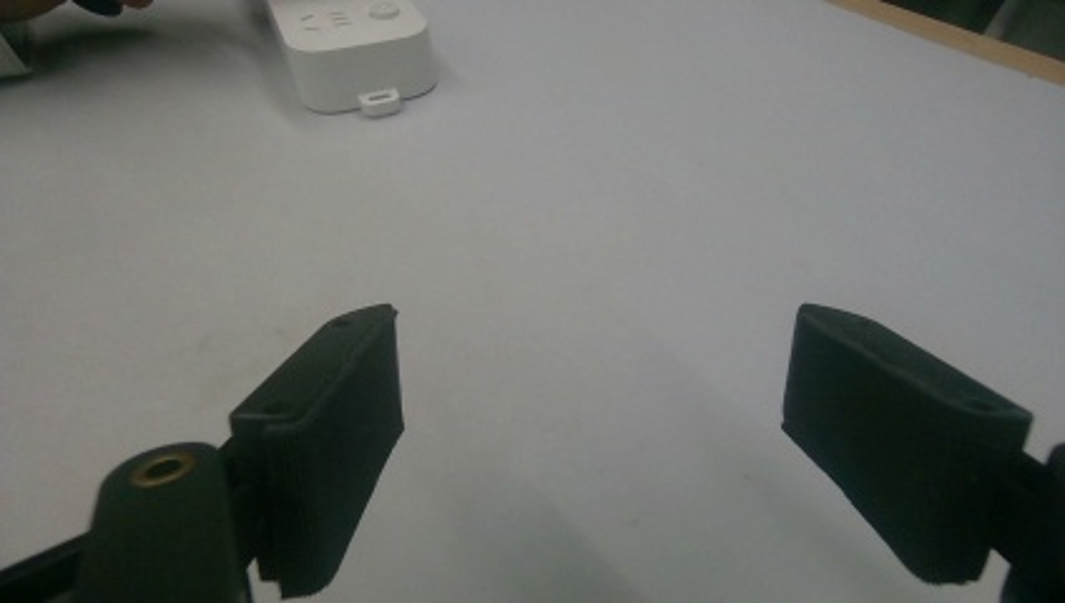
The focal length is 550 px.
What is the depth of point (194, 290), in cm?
19.1
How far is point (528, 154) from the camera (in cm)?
25.2
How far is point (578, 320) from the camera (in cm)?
18.8
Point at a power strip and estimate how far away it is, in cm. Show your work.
Location: (352, 41)
Endpoints: (287, 59), (430, 59)
Size in pixels = 430 - 287 = 143 px
True size ~ 6.6 cm
Distance = focal length * true size / size in pixels = 550 * 6.6 / 143 = 25.4 cm
